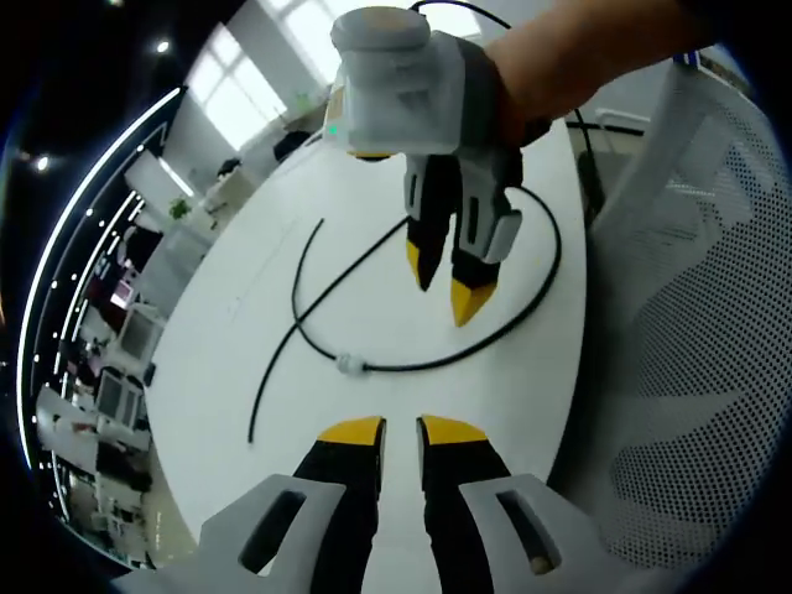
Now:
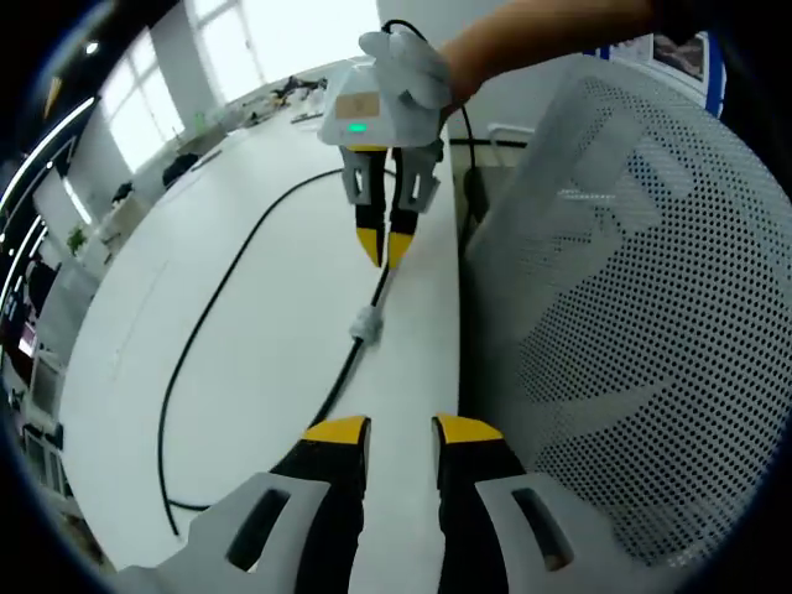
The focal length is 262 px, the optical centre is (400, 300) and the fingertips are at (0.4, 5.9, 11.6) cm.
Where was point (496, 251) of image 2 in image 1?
[613, 238]
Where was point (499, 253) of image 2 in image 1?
[615, 239]
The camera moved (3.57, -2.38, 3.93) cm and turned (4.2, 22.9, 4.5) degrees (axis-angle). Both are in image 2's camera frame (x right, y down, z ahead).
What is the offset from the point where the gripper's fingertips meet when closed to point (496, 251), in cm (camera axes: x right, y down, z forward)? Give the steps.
Same point in image 1: (613, 238)
Lens distortion: too large to triangulate
Depth by eye: about 21.8 cm
Right of the camera: about 8.5 cm
Down from the camera: about -4.3 cm
From the fingertips = (right, down, depth) - fingertips = (8.5, -4.3, 21.8) - (0.4, 5.9, 11.6) = (8.1, -10.2, 10.2) cm
Would the fingertips close on that exact spot? no
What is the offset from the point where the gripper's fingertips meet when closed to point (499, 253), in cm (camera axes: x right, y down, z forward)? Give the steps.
Same point in image 1: (615, 239)
Lens distortion: too large to triangulate
Depth by eye: about 21.4 cm
Right of the camera: about 8.6 cm
Down from the camera: about -4.1 cm
From the fingertips = (right, down, depth) - fingertips = (8.6, -4.1, 21.4) - (0.4, 5.9, 11.6) = (8.2, -10.0, 9.8) cm
Would the fingertips close on that exact spot? no
